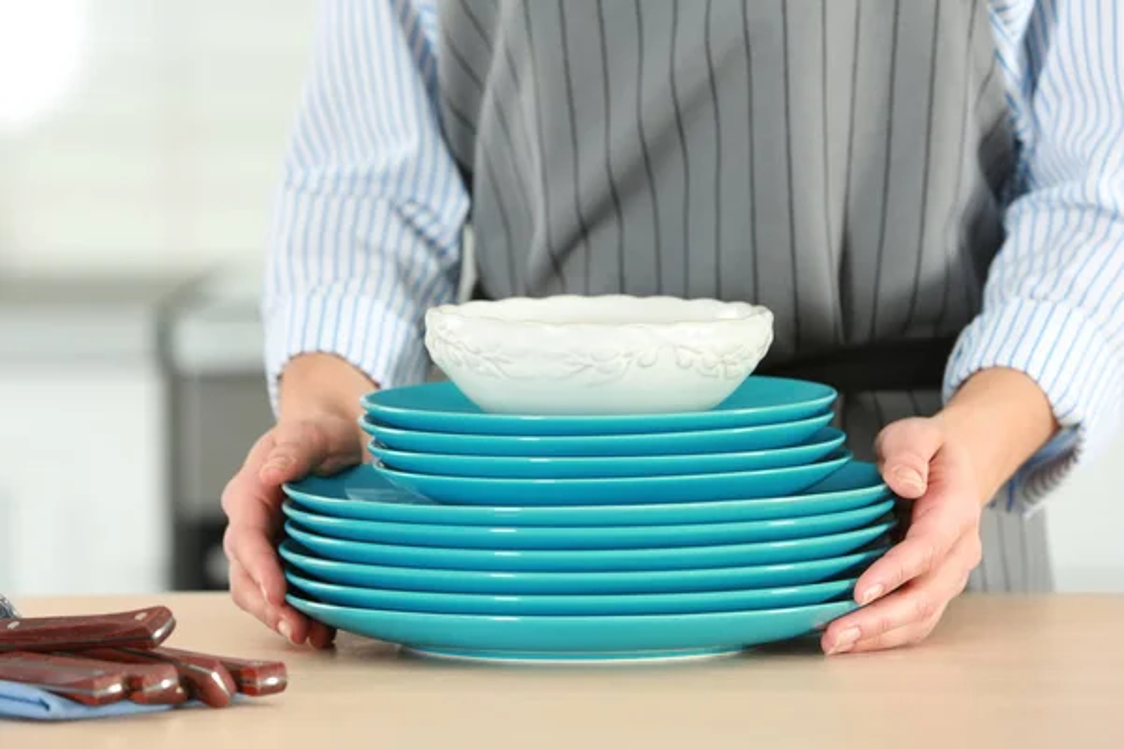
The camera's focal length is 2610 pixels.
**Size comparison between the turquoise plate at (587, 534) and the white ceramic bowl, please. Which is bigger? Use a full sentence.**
The bigger of the two, the turquoise plate at (587, 534) or the white ceramic bowl, is the turquoise plate.

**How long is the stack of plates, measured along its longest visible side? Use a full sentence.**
Measured along its longest side, the stack of plates is about 26.7 cm.

